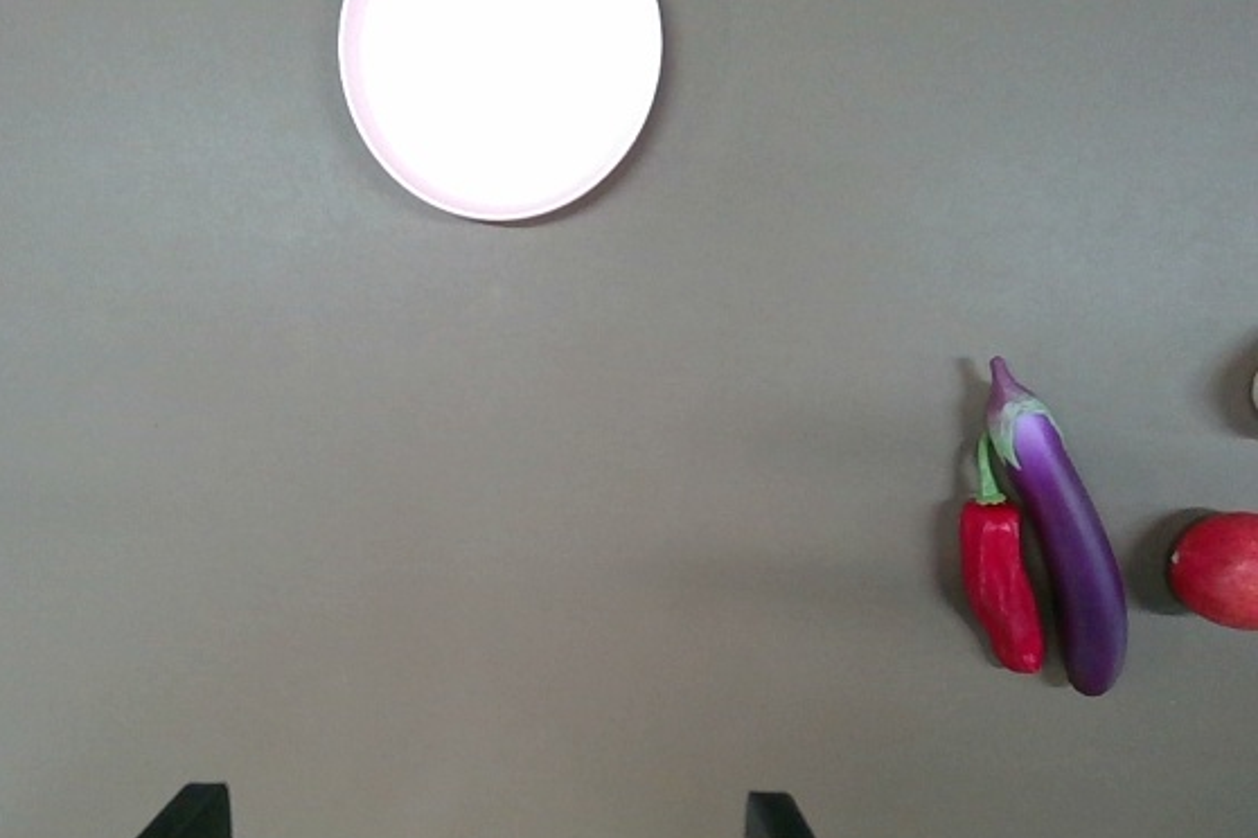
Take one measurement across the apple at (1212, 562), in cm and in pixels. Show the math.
Physical size ≈ 6.9 cm
Edges: (1212, 514), (1212, 620)
Apparent size = 620 - 514 = 106 px
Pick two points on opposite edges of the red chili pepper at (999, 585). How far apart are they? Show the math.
Physical size ≈ 13.7 cm
Edges: (978, 480), (1016, 670)
Apparent size = sqrt((1016 - 978)^2 + (670 - 480)^2) = 194 px
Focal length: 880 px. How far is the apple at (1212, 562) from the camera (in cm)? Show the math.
Depth = focal length * physical size / apparent size = 880 * 6.9 / 106 = 57.3 cm
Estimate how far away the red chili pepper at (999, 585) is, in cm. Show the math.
Depth = focal length * physical size / apparent size = 880 * 13.7 / 194 = 62.1 cm
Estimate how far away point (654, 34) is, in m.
0.52
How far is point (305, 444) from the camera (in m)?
0.62
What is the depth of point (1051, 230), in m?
0.56
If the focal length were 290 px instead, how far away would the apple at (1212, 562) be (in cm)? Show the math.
Depth = focal length * physical size / apparent size = 290 * 6.9 / 106 = 18.9 cm
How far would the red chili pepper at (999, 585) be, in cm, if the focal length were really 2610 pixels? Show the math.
Depth = focal length * physical size / apparent size = 2610 * 13.7 / 194 = 184.3 cm
